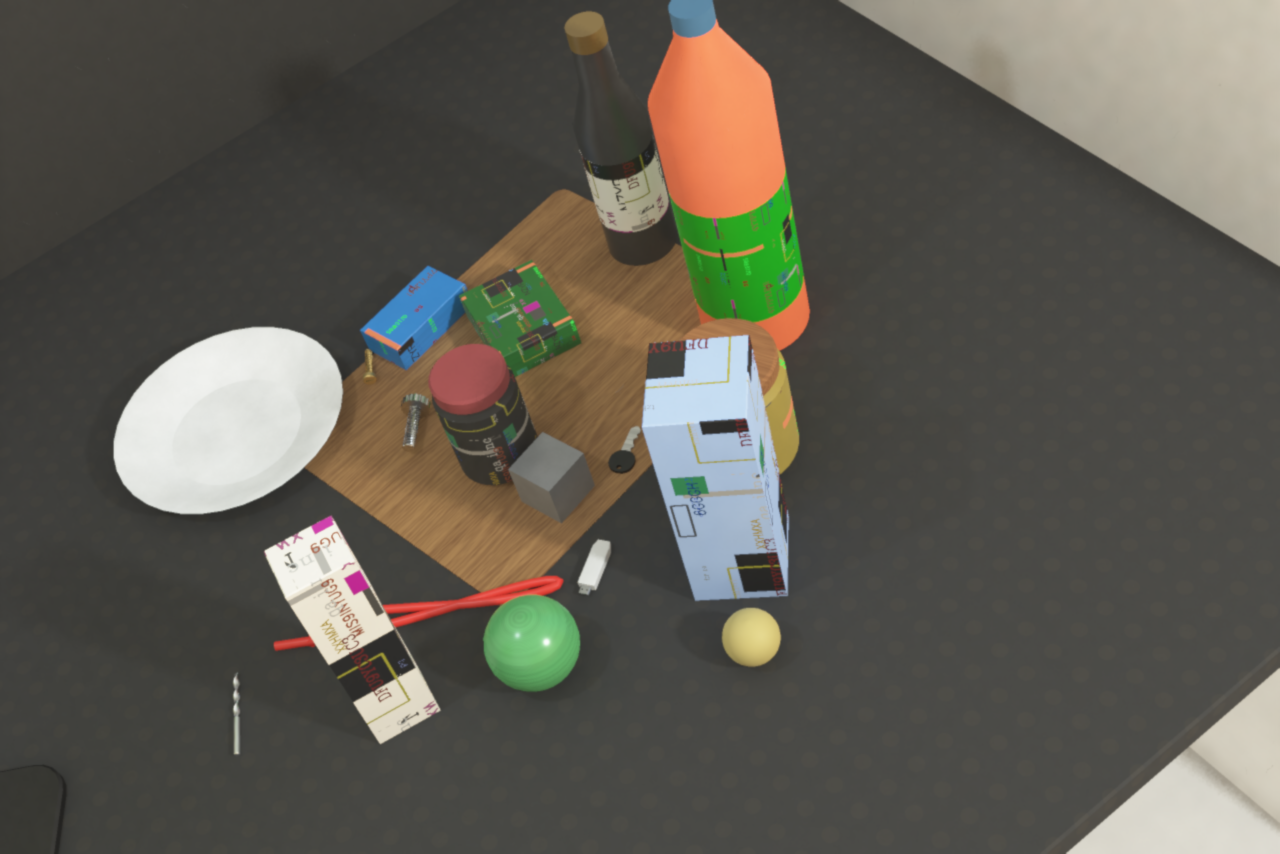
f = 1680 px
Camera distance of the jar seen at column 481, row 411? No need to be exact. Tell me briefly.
Approximately 1.2 m.
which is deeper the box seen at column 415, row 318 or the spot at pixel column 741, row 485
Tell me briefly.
the box seen at column 415, row 318
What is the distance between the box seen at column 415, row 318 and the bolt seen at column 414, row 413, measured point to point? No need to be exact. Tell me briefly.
Around 0.1 m, point to point.
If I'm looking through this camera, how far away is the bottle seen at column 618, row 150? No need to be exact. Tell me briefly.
Somewhere near 1.3 m.
